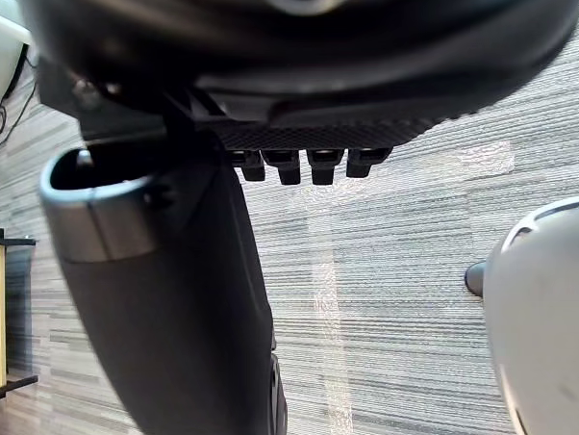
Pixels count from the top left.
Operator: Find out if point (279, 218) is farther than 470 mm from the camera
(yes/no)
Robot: yes
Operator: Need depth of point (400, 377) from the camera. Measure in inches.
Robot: 21.5 in
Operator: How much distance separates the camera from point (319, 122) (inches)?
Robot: 2.3 in
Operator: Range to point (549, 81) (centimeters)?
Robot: 47.5 cm
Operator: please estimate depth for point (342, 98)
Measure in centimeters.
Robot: 5.1 cm
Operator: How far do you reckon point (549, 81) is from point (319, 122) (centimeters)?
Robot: 63.1 cm
